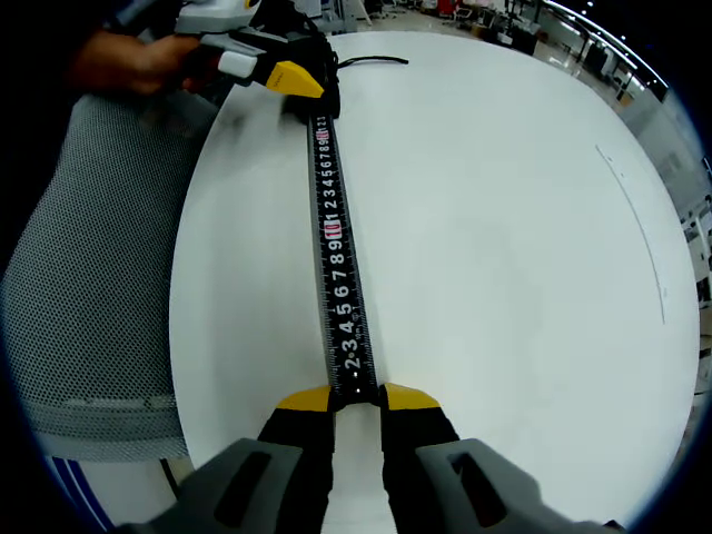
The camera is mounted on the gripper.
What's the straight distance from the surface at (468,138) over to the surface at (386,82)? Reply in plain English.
The real-world distance between the surface at (468,138) and the surface at (386,82) is approximately 137 millimetres.

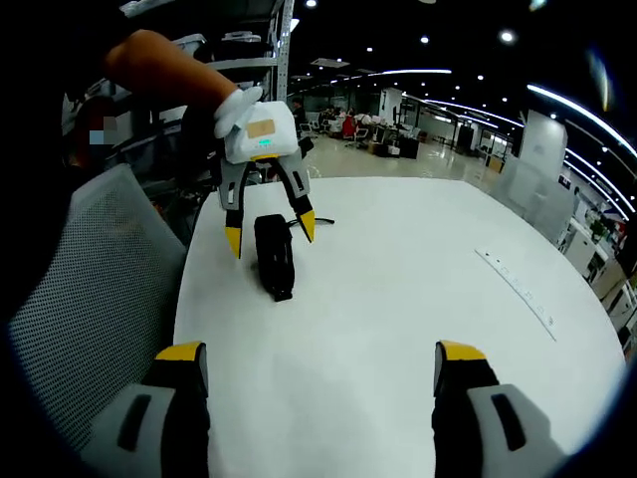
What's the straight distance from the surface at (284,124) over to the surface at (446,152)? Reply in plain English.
The real-world distance between the surface at (284,124) and the surface at (446,152) is approximately 6328 millimetres.

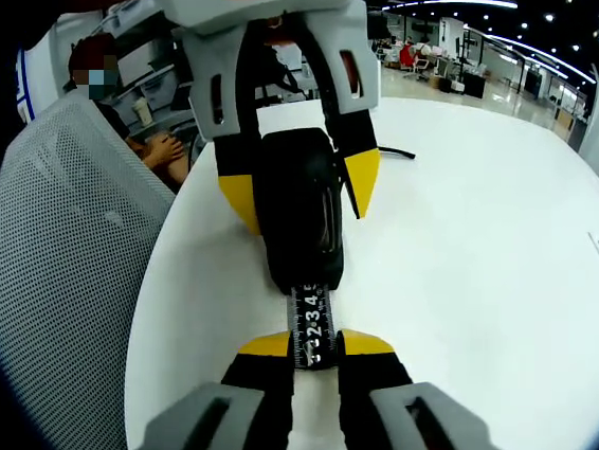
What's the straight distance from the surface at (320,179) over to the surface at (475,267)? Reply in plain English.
The real-world distance between the surface at (320,179) and the surface at (475,267) is approximately 145 millimetres.

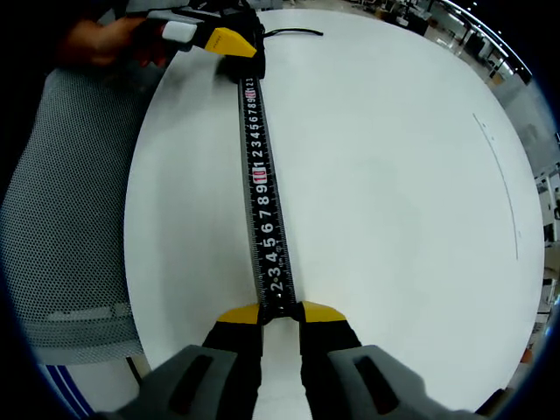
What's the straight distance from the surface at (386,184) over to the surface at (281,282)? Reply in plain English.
The real-world distance between the surface at (386,184) and the surface at (281,282) is approximately 122 millimetres.

